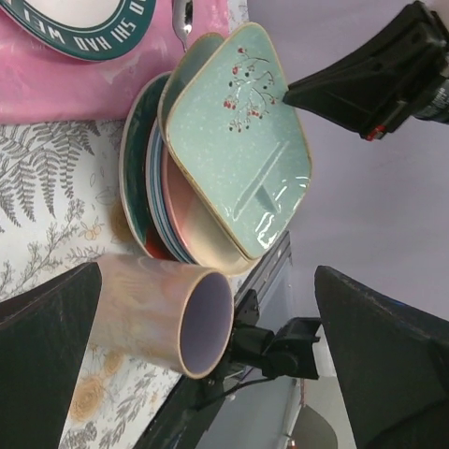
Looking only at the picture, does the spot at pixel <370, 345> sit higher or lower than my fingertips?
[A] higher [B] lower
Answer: B
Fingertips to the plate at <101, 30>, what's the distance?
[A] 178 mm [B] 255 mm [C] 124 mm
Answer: B
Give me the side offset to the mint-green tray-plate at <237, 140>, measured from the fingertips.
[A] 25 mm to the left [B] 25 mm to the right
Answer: B
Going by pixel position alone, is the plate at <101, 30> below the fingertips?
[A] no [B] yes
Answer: A
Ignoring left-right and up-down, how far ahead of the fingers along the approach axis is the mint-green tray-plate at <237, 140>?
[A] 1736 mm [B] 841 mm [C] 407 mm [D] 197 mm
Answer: D
